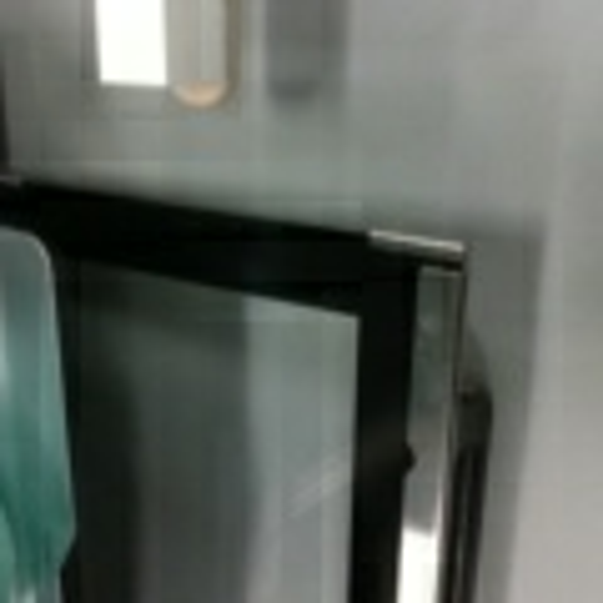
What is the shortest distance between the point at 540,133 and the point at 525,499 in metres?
0.12

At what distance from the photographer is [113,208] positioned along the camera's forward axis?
25.4cm

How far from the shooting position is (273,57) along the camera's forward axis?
9.98 inches

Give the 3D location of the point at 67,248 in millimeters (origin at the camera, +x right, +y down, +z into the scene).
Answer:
(-88, -28, 263)

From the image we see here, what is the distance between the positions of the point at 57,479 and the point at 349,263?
0.11 metres

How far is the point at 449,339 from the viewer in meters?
0.20

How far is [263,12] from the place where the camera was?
251 millimetres

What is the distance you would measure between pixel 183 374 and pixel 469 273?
0.12 metres

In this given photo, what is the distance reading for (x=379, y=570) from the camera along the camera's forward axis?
0.23 m

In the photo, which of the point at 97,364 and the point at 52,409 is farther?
the point at 97,364

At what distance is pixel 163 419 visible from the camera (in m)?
0.31

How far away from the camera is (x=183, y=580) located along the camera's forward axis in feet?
1.07

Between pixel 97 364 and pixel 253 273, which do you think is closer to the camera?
pixel 253 273

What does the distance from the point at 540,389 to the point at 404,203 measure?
0.248 ft

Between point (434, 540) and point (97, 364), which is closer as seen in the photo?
point (434, 540)

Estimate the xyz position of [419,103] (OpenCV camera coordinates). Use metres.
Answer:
(0.030, -0.071, 0.239)

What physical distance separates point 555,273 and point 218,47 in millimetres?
120

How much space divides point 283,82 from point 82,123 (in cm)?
8.3

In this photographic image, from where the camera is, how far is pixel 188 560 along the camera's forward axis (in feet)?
1.06

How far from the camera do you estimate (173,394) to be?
0.30m

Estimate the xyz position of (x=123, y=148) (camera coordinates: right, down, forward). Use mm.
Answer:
(-74, -67, 282)
